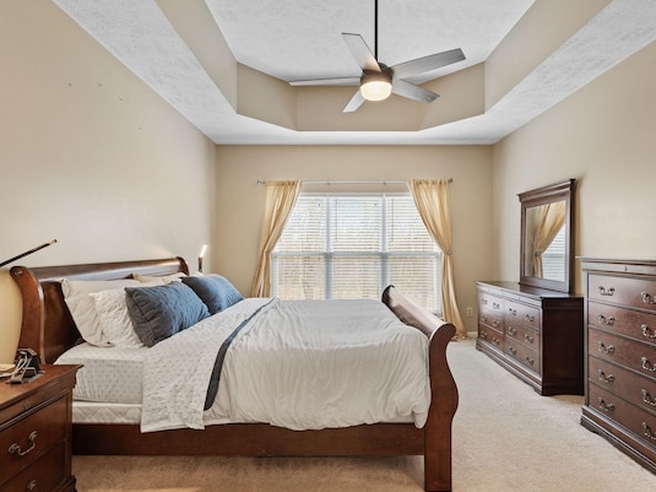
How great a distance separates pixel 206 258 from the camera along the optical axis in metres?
5.33

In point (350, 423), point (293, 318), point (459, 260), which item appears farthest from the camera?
point (459, 260)

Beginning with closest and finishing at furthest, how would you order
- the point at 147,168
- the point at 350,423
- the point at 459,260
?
the point at 350,423 < the point at 147,168 < the point at 459,260

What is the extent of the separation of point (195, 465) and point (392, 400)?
47.5 inches

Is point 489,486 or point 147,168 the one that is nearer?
point 489,486

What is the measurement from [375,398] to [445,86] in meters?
3.83

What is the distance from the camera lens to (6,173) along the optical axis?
2.19 meters

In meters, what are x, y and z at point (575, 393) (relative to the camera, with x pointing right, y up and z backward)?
(2.12, -1.26, -3.53)

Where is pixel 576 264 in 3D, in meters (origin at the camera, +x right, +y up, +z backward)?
(2.30, -0.17, -3.81)

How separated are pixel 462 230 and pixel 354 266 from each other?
5.11 ft

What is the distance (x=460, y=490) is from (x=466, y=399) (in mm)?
1342

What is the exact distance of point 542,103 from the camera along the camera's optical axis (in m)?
4.13

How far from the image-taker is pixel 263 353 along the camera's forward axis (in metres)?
2.26

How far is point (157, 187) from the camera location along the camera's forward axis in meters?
3.92

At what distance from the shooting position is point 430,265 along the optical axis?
226 inches

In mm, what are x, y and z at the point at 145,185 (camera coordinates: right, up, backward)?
(-1588, 523, -3676)

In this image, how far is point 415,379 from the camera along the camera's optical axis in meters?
2.18

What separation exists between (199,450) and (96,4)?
8.64 feet

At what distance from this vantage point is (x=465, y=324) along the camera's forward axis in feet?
18.6

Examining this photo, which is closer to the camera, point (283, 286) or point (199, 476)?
point (199, 476)

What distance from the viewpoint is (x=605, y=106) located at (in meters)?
3.37

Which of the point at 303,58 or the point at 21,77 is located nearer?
the point at 21,77

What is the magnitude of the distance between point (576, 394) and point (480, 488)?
6.25 feet
